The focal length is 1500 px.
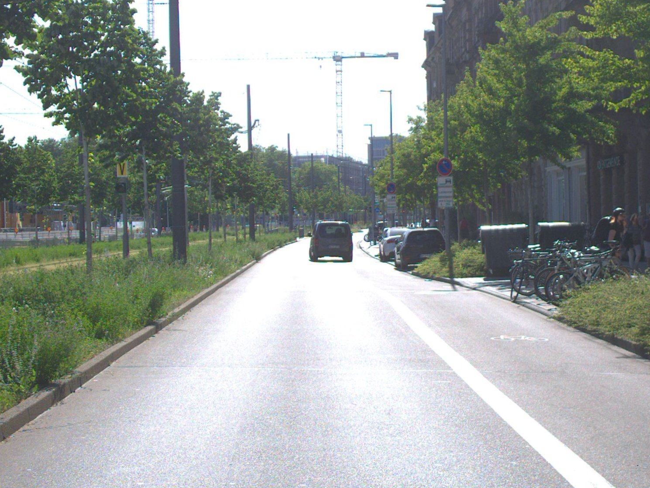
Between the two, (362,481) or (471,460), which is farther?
(471,460)

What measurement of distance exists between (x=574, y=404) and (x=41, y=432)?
16.2 ft

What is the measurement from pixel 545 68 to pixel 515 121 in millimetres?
1764

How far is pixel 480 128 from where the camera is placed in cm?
5285

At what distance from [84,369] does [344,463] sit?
4.74 metres

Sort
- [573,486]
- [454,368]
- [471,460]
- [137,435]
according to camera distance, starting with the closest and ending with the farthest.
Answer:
[573,486]
[471,460]
[137,435]
[454,368]

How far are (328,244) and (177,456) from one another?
56384 millimetres

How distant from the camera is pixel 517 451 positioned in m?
10.5

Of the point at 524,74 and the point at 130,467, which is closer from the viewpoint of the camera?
the point at 130,467

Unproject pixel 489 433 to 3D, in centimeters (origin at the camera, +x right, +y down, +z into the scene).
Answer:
(125, 143, 1138)

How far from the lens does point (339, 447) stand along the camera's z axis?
10.8 m

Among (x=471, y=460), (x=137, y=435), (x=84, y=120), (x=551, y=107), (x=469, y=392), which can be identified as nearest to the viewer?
(x=471, y=460)

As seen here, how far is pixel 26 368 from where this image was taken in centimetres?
1331

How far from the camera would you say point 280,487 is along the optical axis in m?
8.89

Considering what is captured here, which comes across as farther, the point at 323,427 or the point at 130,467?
the point at 323,427

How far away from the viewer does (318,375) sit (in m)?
15.7

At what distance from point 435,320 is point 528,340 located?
3974 mm

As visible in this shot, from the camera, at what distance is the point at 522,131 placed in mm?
41892

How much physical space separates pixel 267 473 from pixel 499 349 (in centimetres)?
1025

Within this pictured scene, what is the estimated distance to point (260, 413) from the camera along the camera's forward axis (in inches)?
492

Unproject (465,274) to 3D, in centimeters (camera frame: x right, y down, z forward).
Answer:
(401, 86, 4268)

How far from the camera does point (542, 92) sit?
138 ft

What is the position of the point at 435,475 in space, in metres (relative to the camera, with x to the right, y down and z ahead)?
(0.70, 1.45, 9.43)
